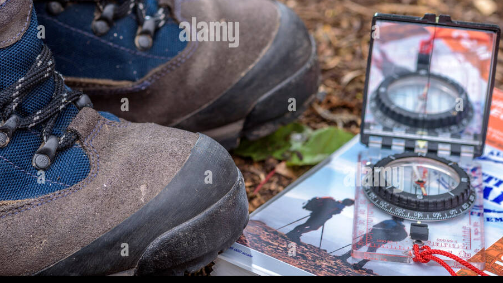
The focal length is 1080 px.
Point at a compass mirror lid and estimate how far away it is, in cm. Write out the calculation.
Location: (429, 84)
Endpoints: (405, 148), (452, 20)
Span in the image = √((452 - 405)² + (148 - 20)²) = 136 px
Physical span ≈ 7.3 cm
Depth = focal length × physical span / span in the image = 1080 × 7.3 / 136 = 58.0 cm
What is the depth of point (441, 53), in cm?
60.8
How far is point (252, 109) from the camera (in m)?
0.574
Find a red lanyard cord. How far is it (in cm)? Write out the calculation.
Location: (429, 257)
Endpoints: (412, 250), (487, 274)
Span in the image = √((487 - 412)² + (274 - 250)²) = 79 px
Physical span ≈ 3.6 cm
Depth = focal length × physical span / span in the image = 1080 × 3.6 / 79 = 49.2 cm
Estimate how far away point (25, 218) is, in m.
0.468
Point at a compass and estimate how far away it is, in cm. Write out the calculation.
Location: (419, 187)
Endpoints: (367, 180), (474, 195)
Span in the image = √((474 - 367)² + (195 - 180)²) = 108 px
Physical span ≈ 5.3 cm
Depth = focal length × physical span / span in the image = 1080 × 5.3 / 108 = 53.0 cm
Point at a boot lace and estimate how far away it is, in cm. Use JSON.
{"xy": [4, 98], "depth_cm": 47.0}
